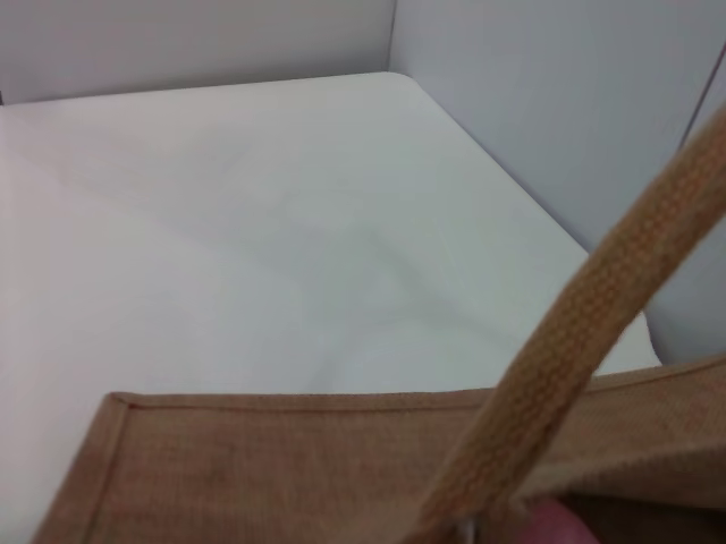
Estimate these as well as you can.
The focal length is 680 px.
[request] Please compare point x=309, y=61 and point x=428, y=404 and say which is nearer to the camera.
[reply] Point x=428, y=404
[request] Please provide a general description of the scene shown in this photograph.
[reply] A brown fabric item resembling an open bag occupies the foreground, with a thick tan strap crossing diagonally toward the upper right. A small part of something pink is visible at the bottom edge. Behind it lies a mostly empty, pale flat surface bordered by light grey panels.
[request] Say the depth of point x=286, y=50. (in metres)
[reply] 0.714 meters
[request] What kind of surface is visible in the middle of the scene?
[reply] A smooth, white tabletop.
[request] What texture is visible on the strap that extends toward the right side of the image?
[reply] The strap has a coarse, woven texture.
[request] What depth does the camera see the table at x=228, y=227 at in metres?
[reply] 0.504 meters
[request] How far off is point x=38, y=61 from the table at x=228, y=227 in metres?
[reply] 0.263 meters
